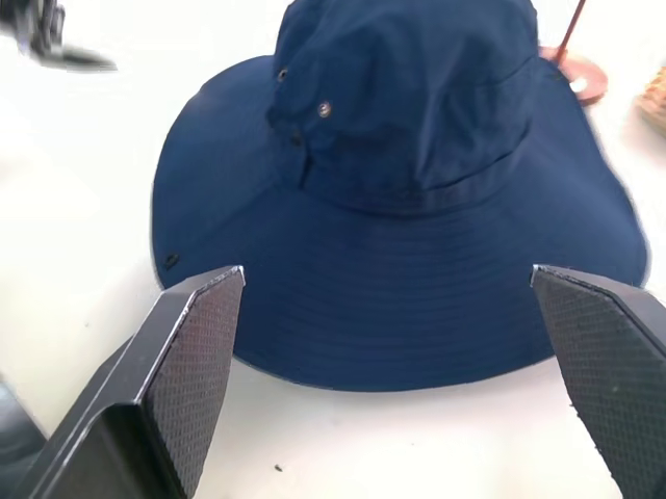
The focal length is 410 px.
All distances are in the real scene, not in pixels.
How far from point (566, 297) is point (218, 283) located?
0.073 m

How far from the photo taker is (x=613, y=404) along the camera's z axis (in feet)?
0.233

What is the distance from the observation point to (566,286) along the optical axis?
87 mm

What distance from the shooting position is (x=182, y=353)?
66 mm

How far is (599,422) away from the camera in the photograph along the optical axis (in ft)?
0.245

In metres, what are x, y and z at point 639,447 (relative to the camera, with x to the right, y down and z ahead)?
(0.050, 0.032, 0.066)

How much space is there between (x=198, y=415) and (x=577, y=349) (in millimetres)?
75

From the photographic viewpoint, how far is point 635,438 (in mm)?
66

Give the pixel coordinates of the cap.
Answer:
(395, 177)

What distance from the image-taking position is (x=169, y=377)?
6.2cm

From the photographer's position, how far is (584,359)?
8.0 centimetres

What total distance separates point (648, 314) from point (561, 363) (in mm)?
26

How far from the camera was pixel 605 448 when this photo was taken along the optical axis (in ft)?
0.239

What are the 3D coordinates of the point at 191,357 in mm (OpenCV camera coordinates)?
(-23, 18, 69)
